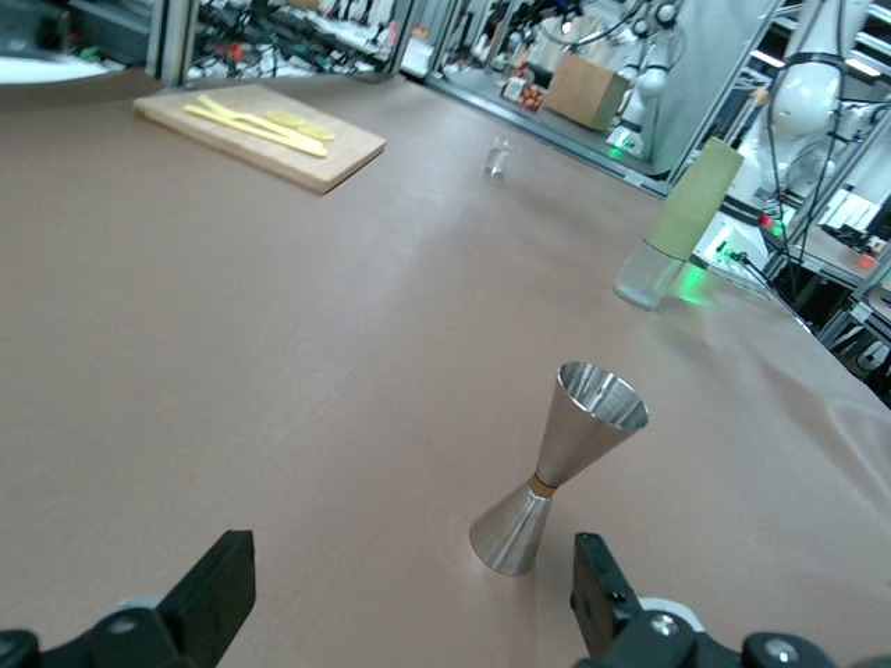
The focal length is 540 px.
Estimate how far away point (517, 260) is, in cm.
72.6
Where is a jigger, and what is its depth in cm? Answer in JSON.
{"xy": [558, 466], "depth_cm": 26.3}
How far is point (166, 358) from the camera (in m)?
0.326
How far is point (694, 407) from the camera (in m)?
0.567
